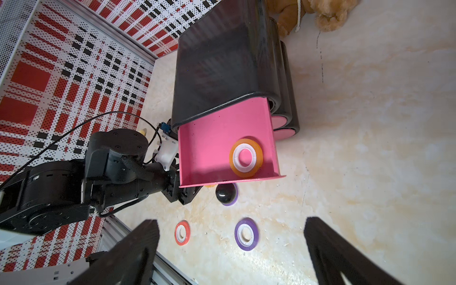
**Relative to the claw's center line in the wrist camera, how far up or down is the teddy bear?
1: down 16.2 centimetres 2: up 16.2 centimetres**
2: up 16.2 centimetres

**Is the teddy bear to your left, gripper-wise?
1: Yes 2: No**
2: No

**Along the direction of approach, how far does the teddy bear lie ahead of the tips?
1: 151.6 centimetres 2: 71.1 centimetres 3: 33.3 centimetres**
3: 33.3 centimetres

